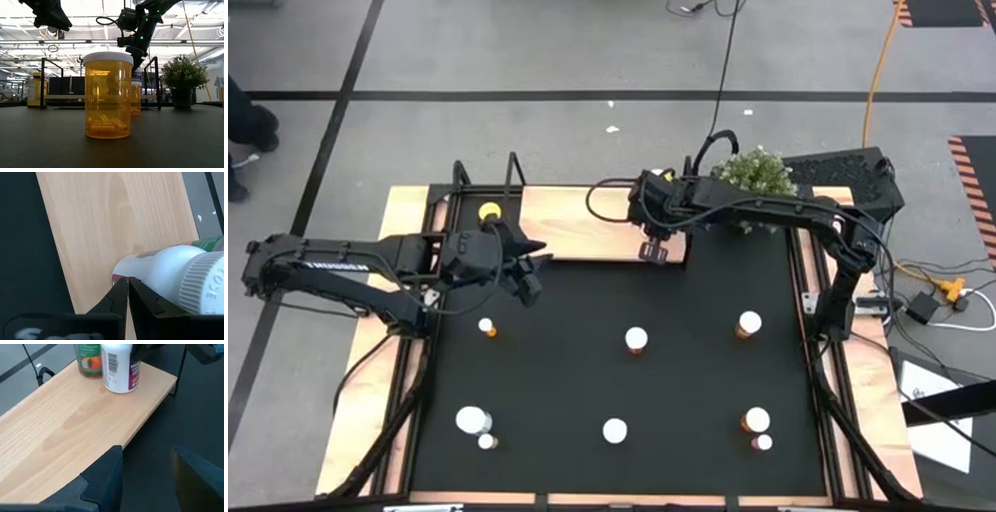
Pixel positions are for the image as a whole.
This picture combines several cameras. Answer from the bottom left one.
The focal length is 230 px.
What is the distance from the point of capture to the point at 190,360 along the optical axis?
0.537 metres

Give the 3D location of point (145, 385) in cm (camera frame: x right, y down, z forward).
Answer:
(6.2, -7.8, 41.8)

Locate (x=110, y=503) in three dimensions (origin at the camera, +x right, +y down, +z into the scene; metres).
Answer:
(0.000, 0.023, 0.072)

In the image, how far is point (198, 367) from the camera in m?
0.518

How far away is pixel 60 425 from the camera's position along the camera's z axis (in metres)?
0.370

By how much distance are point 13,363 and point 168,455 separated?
179.3 cm

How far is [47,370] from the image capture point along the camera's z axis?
4.650ft

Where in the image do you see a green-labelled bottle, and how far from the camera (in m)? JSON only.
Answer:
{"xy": [87, 346], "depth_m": 0.372}

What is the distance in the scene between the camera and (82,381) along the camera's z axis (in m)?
0.428

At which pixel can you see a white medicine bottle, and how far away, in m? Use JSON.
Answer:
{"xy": [119, 353], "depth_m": 0.346}

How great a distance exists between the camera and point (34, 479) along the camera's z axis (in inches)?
12.48

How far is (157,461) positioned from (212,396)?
0.200m

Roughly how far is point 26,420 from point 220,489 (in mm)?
357

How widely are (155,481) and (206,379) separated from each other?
276 mm

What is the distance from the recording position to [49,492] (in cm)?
30.6

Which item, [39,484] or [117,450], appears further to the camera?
[39,484]

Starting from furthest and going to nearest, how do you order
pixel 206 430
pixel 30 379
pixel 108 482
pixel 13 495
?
pixel 30 379 → pixel 206 430 → pixel 13 495 → pixel 108 482

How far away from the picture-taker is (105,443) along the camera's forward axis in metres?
0.348

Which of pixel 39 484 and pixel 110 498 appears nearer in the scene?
pixel 110 498
